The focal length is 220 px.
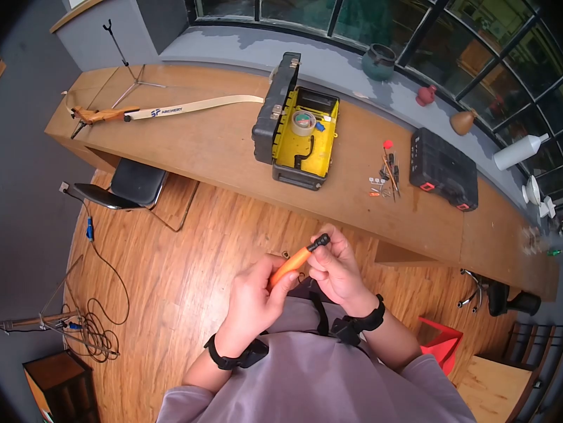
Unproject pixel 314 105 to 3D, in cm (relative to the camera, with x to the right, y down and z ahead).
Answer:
(13.8, -44.2, 82.3)

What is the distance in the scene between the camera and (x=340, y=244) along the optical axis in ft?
1.081

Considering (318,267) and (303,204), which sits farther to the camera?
(303,204)

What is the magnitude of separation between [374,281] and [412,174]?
1.039 m

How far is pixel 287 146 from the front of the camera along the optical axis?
792 mm

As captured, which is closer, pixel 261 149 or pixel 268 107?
pixel 268 107

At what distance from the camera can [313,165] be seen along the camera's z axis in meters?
0.772

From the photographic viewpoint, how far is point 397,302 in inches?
59.01

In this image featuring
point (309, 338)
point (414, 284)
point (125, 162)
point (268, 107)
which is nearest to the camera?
point (309, 338)

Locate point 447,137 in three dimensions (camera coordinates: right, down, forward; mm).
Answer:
(811, -369, 784)

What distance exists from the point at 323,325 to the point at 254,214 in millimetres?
1205

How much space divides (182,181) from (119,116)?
0.802 meters

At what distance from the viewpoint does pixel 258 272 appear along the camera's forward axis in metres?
0.283

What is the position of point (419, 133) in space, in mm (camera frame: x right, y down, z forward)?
(610, -351, 773)

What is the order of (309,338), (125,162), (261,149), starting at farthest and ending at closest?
(125,162) > (261,149) > (309,338)

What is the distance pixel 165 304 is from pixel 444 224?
1.792 metres

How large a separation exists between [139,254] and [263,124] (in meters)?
1.486

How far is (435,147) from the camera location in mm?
737

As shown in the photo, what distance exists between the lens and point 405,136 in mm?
835

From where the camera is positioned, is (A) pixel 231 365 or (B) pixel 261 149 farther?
(B) pixel 261 149

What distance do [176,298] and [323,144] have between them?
4.577ft

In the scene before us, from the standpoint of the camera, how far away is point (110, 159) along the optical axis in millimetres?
1059

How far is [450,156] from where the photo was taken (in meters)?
0.750
